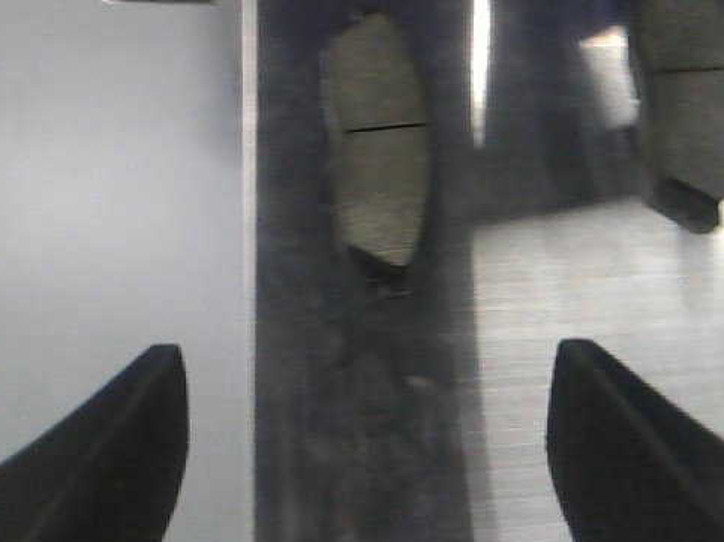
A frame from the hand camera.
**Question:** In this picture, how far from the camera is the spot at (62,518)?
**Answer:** 7.3 cm

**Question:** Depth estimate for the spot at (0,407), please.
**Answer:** 92.9 cm

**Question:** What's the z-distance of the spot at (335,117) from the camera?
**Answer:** 27.1 cm

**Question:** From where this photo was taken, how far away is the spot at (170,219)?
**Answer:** 97.6 cm

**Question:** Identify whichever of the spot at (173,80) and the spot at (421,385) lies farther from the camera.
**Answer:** the spot at (173,80)

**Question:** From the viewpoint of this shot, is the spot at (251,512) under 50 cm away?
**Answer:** yes

